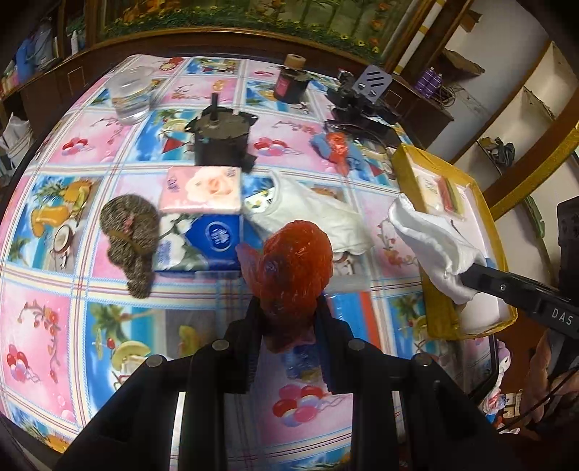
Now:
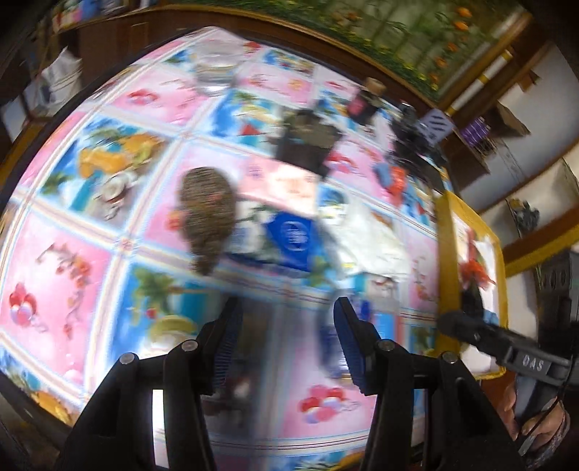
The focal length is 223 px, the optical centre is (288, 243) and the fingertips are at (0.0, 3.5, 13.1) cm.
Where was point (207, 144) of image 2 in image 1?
[133, 170]
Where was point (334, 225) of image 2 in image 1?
[261, 212]
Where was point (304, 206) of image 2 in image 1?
[226, 202]
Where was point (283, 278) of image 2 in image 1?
[221, 282]
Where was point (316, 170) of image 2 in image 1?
[237, 163]
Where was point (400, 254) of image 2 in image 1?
[351, 223]
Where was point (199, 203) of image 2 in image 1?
[118, 231]
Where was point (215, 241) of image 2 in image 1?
[137, 264]
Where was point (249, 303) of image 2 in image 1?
[192, 315]
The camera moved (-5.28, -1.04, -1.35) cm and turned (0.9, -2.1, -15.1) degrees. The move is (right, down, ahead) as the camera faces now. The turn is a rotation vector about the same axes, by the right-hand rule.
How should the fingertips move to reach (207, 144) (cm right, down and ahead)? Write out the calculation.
In image 1: (133, 170)
Lens distortion: too large to triangulate
Depth ≈ 22.7 cm
Right of the camera ≈ -9.4 cm
Down from the camera ≈ -11.5 cm
Offset = (right, down, depth) - fingertips = (-9.4, -11.5, 22.7) - (0.0, 3.5, 13.1) = (-9.4, -15.0, 9.6) cm
Between the fingers? no
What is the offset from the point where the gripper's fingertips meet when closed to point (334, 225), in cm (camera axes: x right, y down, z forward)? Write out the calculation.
In image 1: (261, 212)
Lens distortion: small
Without the rotation = (261, 212) rotated by (-0.9, 2.1, 15.1) degrees = (278, 211)
Shift in x = 278 - 334 = -56 px
Pixels from centre = 278 - 288 = -10 px
Depth = (focal length · move right - pixels from centre · move ahead) / shift = (223 · (-5.28) - (-10) · (-1.35)) / (-56) = (-1177.44 - 13.5) / (-56) = -1190.94 / (-56) = 21.3 cm
Right of the camera ≈ 4.5 cm
Down from the camera ≈ -1.8 cm
Offset = (right, down, depth) - fingertips = (4.5, -1.8, 21.3) - (0.0, 3.5, 13.1) = (4.5, -5.3, 8.2) cm
Between the fingers? no
